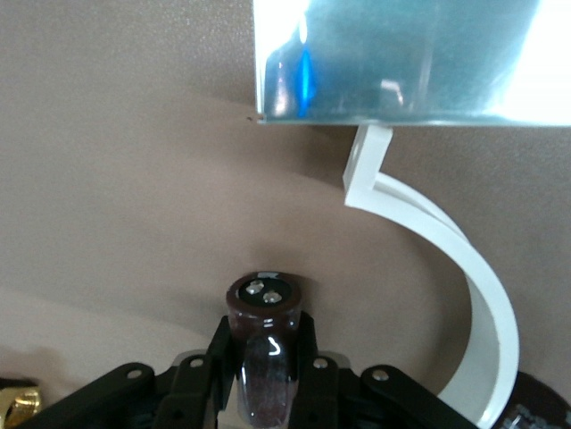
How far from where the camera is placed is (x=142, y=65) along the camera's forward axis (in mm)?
121

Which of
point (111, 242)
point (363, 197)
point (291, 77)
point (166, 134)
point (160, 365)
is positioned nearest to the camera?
point (291, 77)

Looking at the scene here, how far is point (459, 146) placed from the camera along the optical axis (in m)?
0.12

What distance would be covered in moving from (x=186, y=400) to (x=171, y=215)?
0.07m

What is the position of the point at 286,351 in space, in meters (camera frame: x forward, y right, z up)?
(0.133, -0.001, -0.051)

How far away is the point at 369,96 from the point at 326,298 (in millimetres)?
93

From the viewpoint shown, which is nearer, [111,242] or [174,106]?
[174,106]

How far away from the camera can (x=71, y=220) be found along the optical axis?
0.15 metres

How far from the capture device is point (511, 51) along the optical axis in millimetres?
80

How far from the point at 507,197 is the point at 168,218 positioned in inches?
5.24

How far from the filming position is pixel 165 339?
17.0cm

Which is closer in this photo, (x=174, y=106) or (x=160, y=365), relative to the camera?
(x=174, y=106)

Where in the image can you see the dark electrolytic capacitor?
[264,344]

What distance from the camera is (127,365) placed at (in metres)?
0.11

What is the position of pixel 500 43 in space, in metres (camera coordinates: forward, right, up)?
(0.079, 0.049, 0.040)

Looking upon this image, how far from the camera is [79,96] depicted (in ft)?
0.42

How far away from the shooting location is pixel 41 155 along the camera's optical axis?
13.7cm

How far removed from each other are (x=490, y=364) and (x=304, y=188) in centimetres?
10.2
